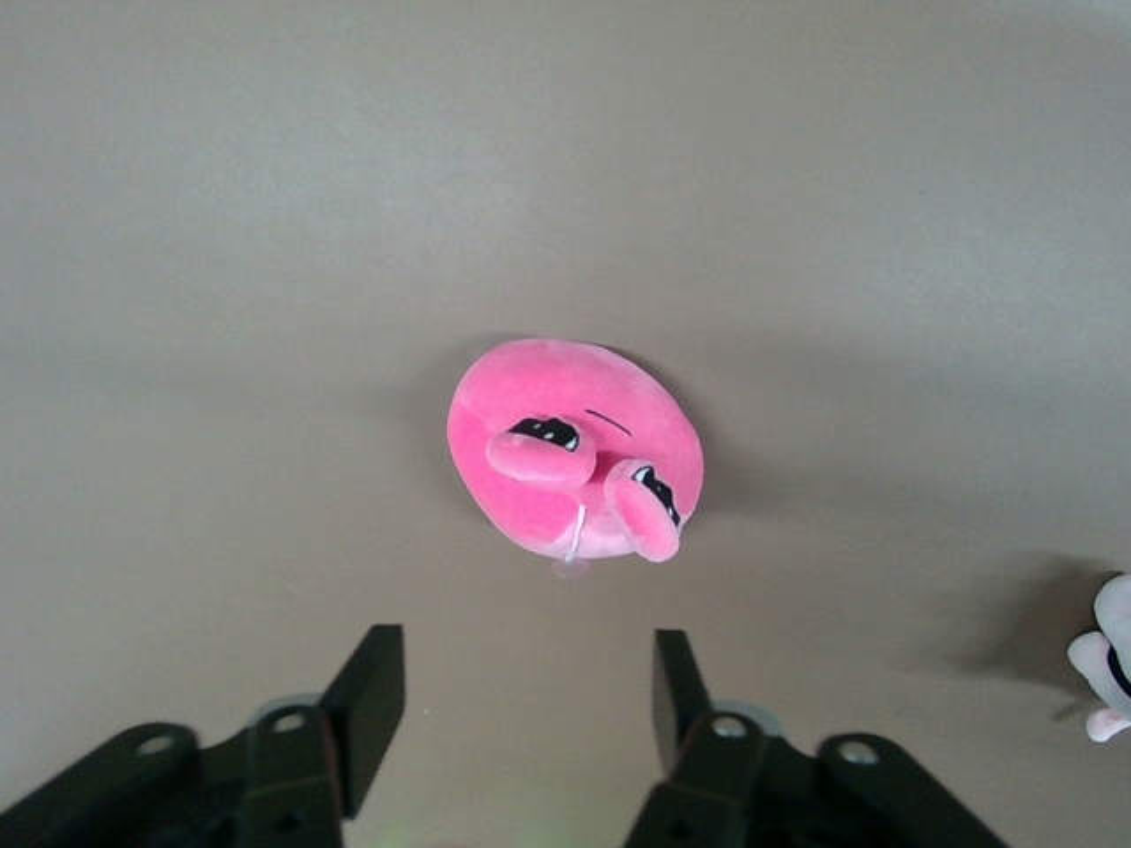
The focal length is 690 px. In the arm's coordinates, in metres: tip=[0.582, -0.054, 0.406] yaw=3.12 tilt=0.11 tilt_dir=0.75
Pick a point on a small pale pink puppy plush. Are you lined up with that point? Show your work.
Small pale pink puppy plush: at (575, 451)
Where the gripper would land: (583, 479)
Gap right in the picture ~ -0.004 m
Gap up in the picture ~ 0.015 m
Picture right, in the arm's axes = (cos(yaw), sin(yaw)) = (cos(3.12), sin(3.12)) = (-1.000, 0.022)
Picture up, in the arm's axes = (-sin(yaw), cos(yaw)) = (-0.022, -1.000)
Move = gap right * picture right + gap up * picture up = -0.004 * (-1.000, 0.022) + 0.015 * (-0.022, -1.000) = (0.004, -0.015) m
New position = tip + move = (0.582, -0.054) + (0.004, -0.015) = (0.586, -0.069) m
Length of the move = sqrt(0.004**2 + (-0.015)**2) = 0.016 m
Lined up (within 0.02 m)? 0.016 < 0.02, so yes
